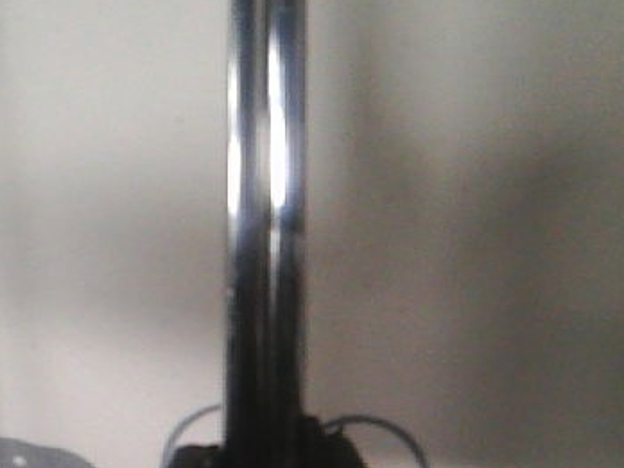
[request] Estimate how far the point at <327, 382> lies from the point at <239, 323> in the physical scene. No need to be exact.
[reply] 3 cm.
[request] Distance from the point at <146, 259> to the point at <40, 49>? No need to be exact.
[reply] 4 cm.
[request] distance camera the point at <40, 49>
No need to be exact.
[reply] 14 cm.
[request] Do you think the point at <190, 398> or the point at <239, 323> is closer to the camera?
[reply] The point at <239, 323>.
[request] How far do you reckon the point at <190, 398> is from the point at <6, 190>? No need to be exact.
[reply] 5 cm.
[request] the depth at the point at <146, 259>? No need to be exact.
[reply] 14 cm.
